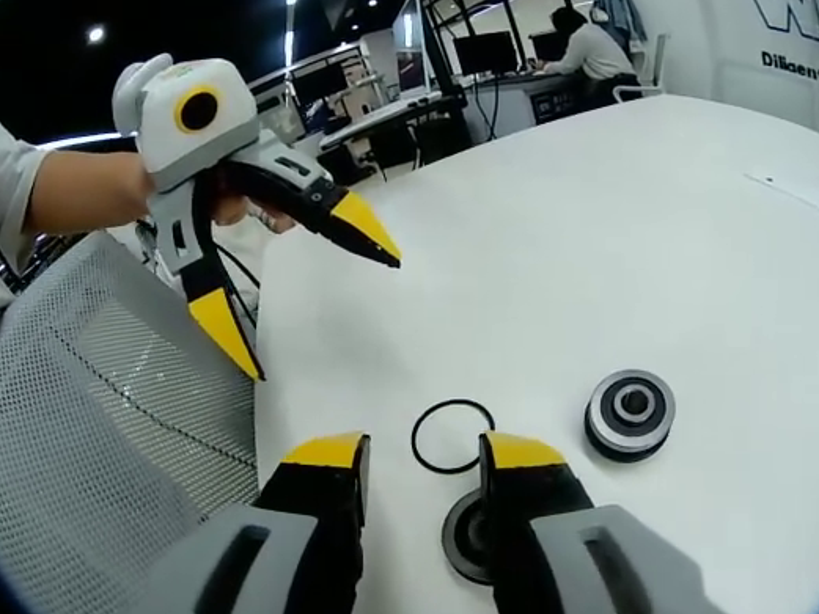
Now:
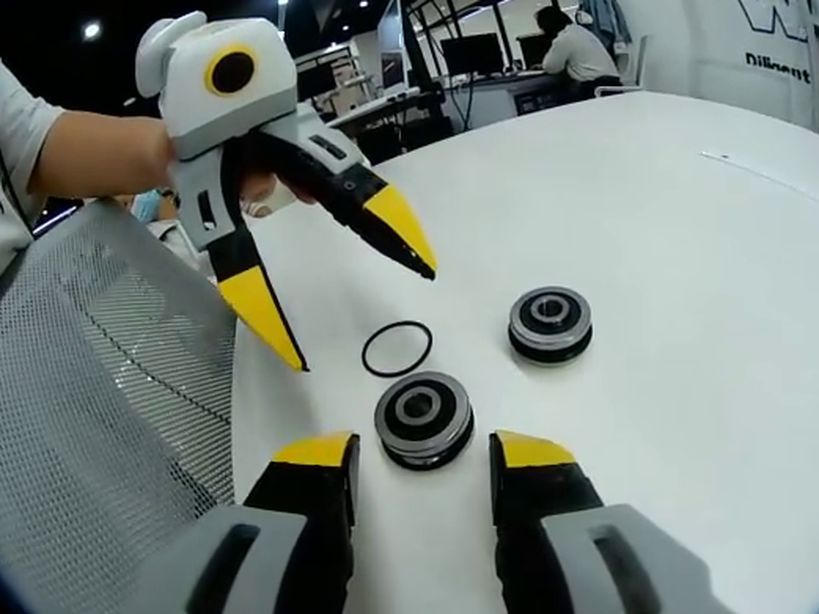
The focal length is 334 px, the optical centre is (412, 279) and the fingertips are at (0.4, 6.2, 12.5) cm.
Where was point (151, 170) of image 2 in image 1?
[135, 203]
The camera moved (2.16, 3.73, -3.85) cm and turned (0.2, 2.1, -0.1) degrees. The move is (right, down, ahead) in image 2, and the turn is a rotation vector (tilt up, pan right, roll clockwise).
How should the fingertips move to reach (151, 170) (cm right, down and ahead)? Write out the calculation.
In image 1: (135, 203)
Lens distortion: too large to triangulate
Depth ≈ 16.8 cm
Right of the camera ≈ -18.0 cm
Down from the camera ≈ -7.6 cm
From the fingertips = (right, down, depth) - fingertips = (-18.0, -7.6, 16.8) - (0.4, 6.2, 12.5) = (-18.4, -13.8, 4.3) cm
Would the fingertips close on that exact spot? no
